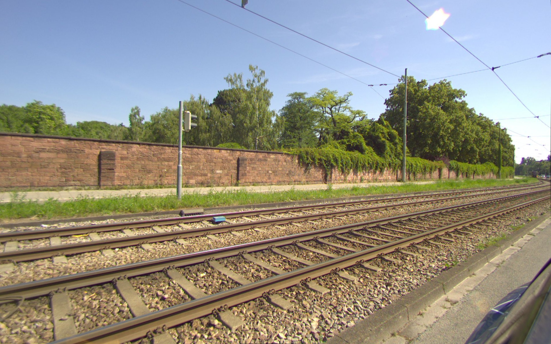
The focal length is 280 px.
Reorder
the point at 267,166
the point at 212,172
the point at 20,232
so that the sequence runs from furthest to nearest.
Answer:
the point at 267,166 → the point at 212,172 → the point at 20,232

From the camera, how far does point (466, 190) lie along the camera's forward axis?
23438mm

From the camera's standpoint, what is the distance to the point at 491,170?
195 feet

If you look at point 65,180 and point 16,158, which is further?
point 65,180

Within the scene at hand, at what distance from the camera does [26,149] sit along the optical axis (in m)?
10.6

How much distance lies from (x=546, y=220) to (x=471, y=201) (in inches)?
238

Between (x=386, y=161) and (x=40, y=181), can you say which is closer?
(x=40, y=181)

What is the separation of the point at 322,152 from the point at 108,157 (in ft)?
45.1

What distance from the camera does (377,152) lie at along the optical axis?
89.4ft

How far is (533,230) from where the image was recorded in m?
7.45

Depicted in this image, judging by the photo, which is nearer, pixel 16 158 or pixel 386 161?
pixel 16 158

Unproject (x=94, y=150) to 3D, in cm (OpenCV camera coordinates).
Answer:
(-739, -71, 1187)

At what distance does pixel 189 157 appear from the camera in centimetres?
1461

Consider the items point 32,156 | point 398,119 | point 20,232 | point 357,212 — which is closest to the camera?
point 20,232

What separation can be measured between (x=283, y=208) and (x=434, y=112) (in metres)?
39.9

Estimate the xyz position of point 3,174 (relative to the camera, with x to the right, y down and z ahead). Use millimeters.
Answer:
(-9600, 209, 10175)

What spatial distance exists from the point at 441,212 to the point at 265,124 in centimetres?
2712

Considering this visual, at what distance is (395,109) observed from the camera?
54.2m

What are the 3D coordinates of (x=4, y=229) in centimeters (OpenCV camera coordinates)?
(-550, 120, 587)

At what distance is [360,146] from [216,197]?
1855cm

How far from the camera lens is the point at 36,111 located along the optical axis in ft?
188

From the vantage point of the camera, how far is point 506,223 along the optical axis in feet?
27.4

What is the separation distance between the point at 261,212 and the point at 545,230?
308 inches
